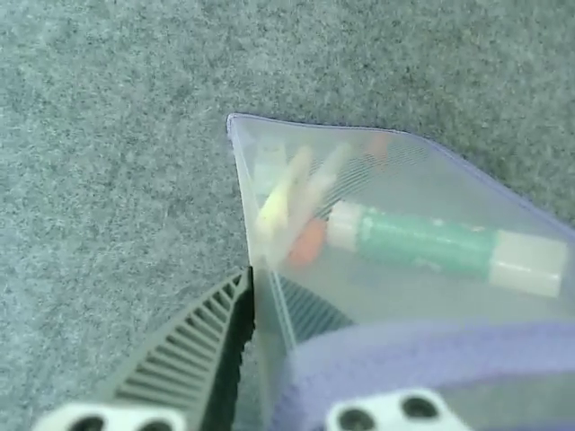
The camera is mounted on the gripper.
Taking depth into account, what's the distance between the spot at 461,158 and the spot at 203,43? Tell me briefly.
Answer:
Roughly 18.6 cm.
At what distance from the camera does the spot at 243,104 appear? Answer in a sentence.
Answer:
It's about 25.3 cm away.
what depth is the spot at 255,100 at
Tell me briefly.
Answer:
25.4 cm from the camera.
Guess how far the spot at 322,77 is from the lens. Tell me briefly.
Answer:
About 26.0 cm from the camera.
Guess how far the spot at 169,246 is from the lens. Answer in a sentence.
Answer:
The camera is 25.3 cm from the spot at 169,246.
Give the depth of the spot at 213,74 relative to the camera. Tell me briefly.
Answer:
Somewhere near 24.8 cm.
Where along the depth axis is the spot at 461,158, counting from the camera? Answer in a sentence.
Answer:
The camera is 28.1 cm from the spot at 461,158.
